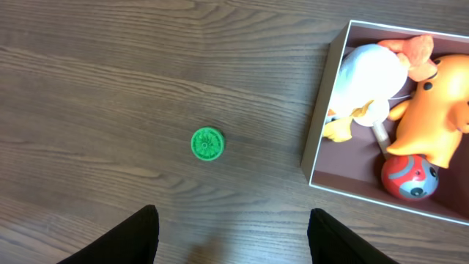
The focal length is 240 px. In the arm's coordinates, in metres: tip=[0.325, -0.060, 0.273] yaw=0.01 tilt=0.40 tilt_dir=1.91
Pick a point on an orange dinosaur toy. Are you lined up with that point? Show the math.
Orange dinosaur toy: pixel (434, 114)
Spot straight below the gripper: (259, 141)
Offset right in the picture ≈ 0.209 m
Offset up in the picture ≈ 0.045 m
Picture right, in the arm's axes = (cos(yaw), sin(yaw)) = (cos(0.01), sin(0.01)) = (1.000, 0.010)
Picture up, in the arm's axes = (-sin(yaw), cos(yaw)) = (-0.010, 1.000)
Move = offset right × picture right + offset up × picture up = 0.209 × (1.000, 0.010) + 0.045 × (-0.010, 1.000) = (0.209, 0.047) m
Target = tip + move = (0.325, -0.060) + (0.209, 0.047) = (0.534, -0.013) m
Length of the move = √(0.209² + 0.047²) = 0.214 m
Lined up (within 0.02 m)? 0.214 ≥ 0.02, so no
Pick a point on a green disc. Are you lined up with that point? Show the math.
Green disc: pixel (207, 142)
Spot straight below the gripper: (259, 141)
Offset right in the picture ≈ -0.077 m
Offset up in the picture ≈ 0.000 m
Picture right, in the arm's axes = (cos(yaw), sin(yaw)) = (cos(0.01), sin(0.01)) = (1.000, 0.010)
Picture up, in the arm's axes = (-sin(yaw), cos(yaw)) = (-0.010, 1.000)
Move = offset right × picture right + offset up × picture up = -0.077 × (1.000, 0.010) + 0.000 × (-0.010, 1.000) = (-0.077, -0.001) m
Target = tip + move = (0.325, -0.060) + (-0.077, -0.001) = (0.248, -0.061) m
Length of the move = √((-0.077)² + (-0.001)²) = 0.077 m
Lined up (within 0.02 m)? 0.077 ≥ 0.02, so no
